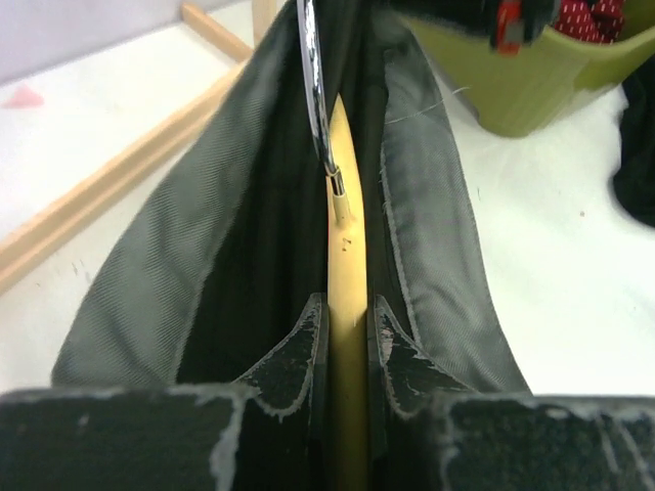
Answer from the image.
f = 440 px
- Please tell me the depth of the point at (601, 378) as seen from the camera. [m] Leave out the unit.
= 0.440
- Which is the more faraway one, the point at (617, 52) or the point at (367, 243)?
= point at (617, 52)
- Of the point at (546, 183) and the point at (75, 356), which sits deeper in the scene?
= point at (546, 183)
